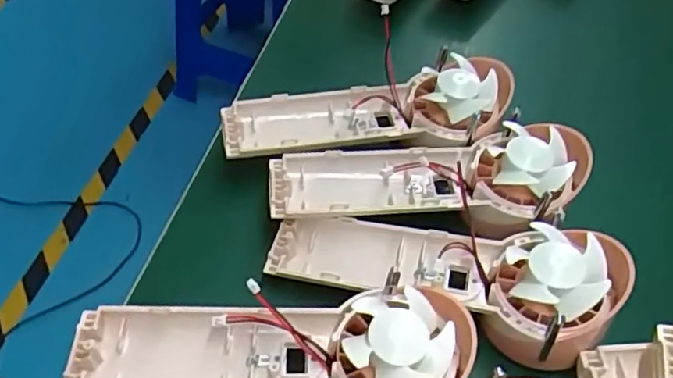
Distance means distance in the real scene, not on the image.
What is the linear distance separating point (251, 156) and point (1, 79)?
4.716 ft

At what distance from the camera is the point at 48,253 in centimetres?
118.8

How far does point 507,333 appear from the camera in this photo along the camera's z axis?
291mm

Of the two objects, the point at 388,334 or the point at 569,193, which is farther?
the point at 569,193

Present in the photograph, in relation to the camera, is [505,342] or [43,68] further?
[43,68]

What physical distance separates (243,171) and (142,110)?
112.7 centimetres

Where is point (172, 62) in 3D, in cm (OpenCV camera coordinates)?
(-38.2, -29.7, 140.4)

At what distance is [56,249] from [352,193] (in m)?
1.021

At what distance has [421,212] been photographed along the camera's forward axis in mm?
335

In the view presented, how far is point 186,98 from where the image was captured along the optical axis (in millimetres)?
1407

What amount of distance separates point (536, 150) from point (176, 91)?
3.914ft

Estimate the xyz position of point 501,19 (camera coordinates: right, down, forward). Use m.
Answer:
(0.141, -0.145, 0.514)

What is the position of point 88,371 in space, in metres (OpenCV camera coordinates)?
(-0.109, 0.080, 0.263)

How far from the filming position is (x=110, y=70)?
1.552m

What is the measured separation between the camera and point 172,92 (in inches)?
55.29

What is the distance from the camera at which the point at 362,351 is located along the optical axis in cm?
25.7

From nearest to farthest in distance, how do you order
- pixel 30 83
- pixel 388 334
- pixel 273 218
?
pixel 388 334
pixel 273 218
pixel 30 83

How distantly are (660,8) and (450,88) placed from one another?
12.02 inches

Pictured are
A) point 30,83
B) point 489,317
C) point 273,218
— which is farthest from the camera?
point 30,83

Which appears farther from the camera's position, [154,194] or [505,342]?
[154,194]

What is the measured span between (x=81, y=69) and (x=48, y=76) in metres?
0.085

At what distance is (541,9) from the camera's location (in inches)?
20.91

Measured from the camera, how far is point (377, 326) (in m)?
0.264
